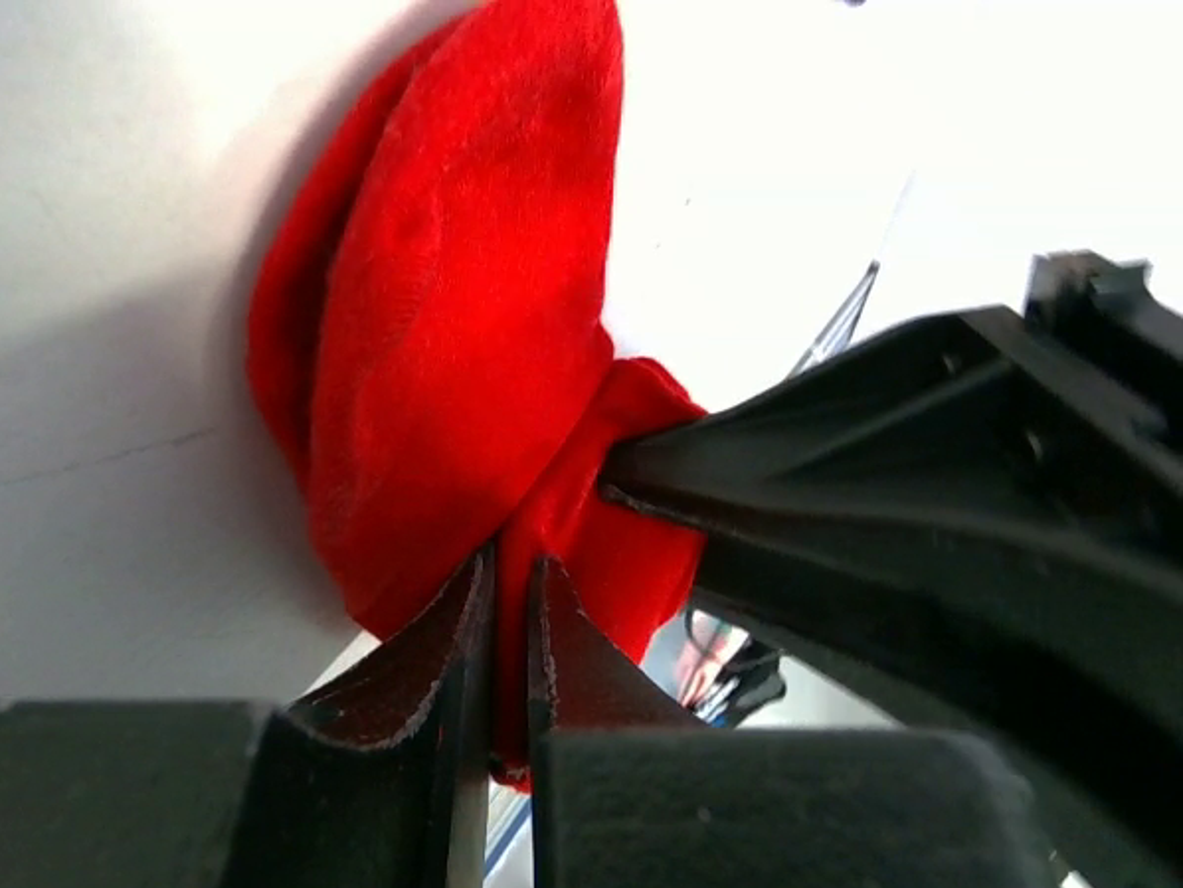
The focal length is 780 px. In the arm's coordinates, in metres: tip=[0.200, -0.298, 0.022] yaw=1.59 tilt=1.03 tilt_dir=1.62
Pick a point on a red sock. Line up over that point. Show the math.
Red sock: pixel (454, 337)
Spot straight below the gripper: (516, 571)
Gap right in the picture ≈ 0.000 m
Gap up in the picture ≈ 0.053 m
Picture right, in the arm's axes = (cos(yaw), sin(yaw)) = (cos(1.59), sin(1.59)) = (-0.019, 1.000)
Picture up, in the arm's axes = (-sin(yaw), cos(yaw)) = (-1.000, -0.019)
Move = gap right * picture right + gap up * picture up = 0.000 * (-0.019, 1.000) + 0.053 * (-1.000, -0.019) = (-0.053, -0.001) m
New position = tip + move = (0.200, -0.298) + (-0.053, -0.001) = (0.147, -0.299) m
Length of the move = sqrt((-0.053)^2 + (-0.001)^2) = 0.053 m
Already lined up (within 0.02 m)? 0.053 >= 0.02, so no
